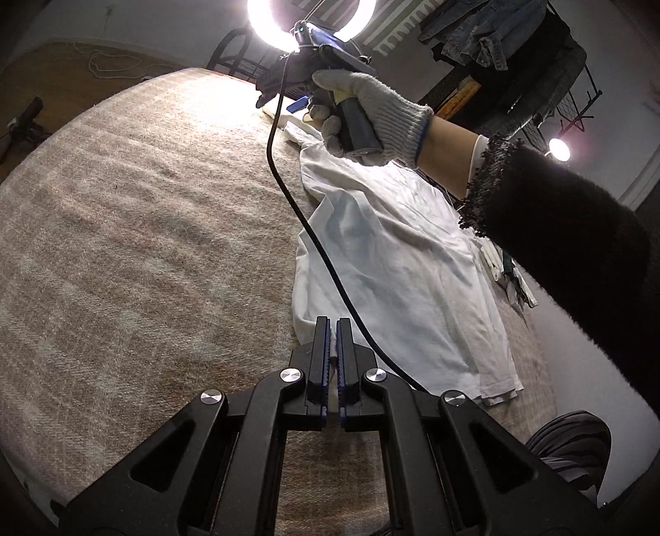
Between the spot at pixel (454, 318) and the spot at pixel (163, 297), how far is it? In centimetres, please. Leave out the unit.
28.7
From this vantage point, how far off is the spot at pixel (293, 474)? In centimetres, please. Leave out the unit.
10.5
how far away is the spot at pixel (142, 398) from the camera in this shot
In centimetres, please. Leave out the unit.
8.9
